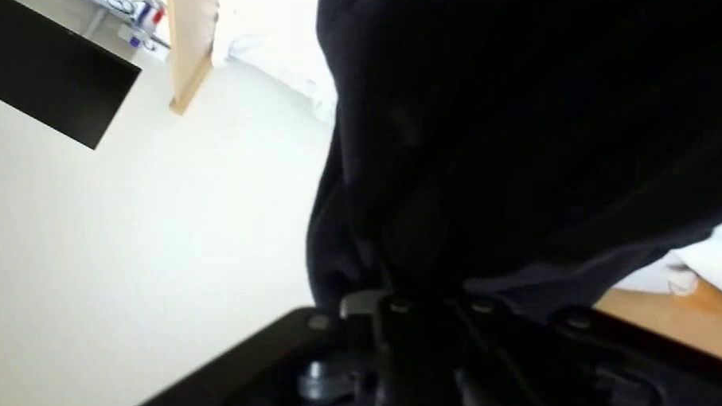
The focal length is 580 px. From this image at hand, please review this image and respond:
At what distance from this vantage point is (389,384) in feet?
0.31

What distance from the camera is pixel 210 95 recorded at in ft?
6.95

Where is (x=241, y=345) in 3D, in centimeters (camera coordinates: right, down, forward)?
(-2.3, 2.8, 11.0)

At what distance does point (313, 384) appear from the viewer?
11.8cm

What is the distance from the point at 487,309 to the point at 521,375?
0.103 ft

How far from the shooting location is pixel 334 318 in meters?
0.12

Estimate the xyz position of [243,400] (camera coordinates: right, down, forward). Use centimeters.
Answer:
(-2.0, 3.3, 9.5)

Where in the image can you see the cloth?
(431, 183)

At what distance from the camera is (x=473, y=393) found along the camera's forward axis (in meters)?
0.11

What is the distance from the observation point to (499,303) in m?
0.13

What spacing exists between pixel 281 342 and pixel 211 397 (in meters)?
0.02

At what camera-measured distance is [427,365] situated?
0.10m

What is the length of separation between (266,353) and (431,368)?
0.101ft

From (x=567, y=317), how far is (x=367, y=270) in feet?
0.18

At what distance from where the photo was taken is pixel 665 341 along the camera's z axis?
0.393 feet
